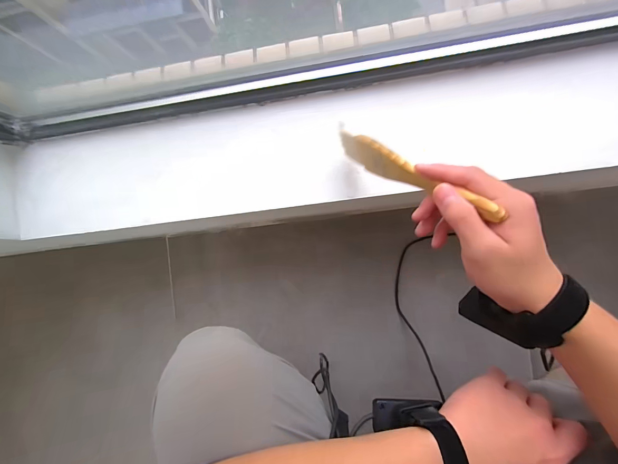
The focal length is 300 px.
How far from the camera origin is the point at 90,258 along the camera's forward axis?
748 millimetres

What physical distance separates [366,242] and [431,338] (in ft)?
0.773

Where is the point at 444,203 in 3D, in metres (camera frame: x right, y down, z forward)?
(0.110, -0.023, 0.243)

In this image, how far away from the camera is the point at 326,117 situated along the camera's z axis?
0.672m

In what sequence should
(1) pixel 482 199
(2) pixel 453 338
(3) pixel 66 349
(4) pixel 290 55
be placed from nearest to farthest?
(1) pixel 482 199, (4) pixel 290 55, (2) pixel 453 338, (3) pixel 66 349

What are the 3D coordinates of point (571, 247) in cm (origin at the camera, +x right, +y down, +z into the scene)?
(52.7, 3.1, 60.2)

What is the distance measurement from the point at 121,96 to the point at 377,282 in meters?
0.594

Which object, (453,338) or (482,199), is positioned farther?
(453,338)

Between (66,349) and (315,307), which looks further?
(66,349)

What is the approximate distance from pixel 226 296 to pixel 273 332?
136 mm

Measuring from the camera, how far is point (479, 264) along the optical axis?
23.5cm

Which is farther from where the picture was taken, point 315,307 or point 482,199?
point 315,307

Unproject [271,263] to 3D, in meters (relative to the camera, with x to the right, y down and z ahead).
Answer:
(-0.084, 0.070, 0.672)

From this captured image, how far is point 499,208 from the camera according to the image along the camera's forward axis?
22.3 cm

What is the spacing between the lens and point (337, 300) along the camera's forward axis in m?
0.668

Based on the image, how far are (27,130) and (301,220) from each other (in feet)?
1.514

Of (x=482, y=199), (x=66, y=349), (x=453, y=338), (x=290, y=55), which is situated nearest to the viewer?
(x=482, y=199)

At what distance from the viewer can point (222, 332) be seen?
0.345 metres

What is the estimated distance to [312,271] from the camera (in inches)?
26.17

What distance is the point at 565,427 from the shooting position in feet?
0.892

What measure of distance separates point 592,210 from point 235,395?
2.323 ft

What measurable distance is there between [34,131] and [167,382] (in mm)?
403

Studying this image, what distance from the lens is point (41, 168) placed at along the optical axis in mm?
462
